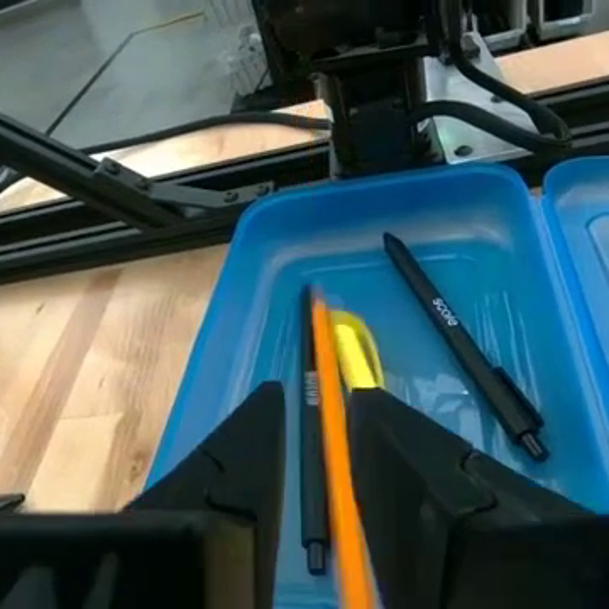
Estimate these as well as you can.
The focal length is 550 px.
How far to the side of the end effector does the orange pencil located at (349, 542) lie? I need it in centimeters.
Just about 1.8 centimeters right.

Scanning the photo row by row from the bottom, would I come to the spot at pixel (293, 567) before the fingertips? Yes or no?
Yes.

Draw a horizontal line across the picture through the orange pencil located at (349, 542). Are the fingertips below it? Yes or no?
No.

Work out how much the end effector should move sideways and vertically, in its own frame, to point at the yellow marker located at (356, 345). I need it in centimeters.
To line the gripper up with the yellow marker located at (356, 345) in its own frame, it should move 2.9 centimeters right and 4.1 centimeters down.

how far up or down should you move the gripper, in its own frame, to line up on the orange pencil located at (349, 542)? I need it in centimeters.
In the end effector's frame, the vertical correction needed to align with the orange pencil located at (349, 542) is 7.6 centimeters down.

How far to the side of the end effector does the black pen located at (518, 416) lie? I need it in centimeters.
Just about 8.0 centimeters right.

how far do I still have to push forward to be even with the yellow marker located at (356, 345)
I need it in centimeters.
The yellow marker located at (356, 345) is 11.7 centimeters ahead.

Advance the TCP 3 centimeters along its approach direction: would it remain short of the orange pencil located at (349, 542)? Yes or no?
Yes

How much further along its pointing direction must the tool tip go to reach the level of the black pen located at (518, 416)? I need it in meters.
About 0.071 meters, forward only.

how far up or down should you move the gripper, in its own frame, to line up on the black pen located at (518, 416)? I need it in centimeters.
The up/down offset of the black pen located at (518, 416) from the tool axis, in the gripper's frame, is 4.8 centimeters down.

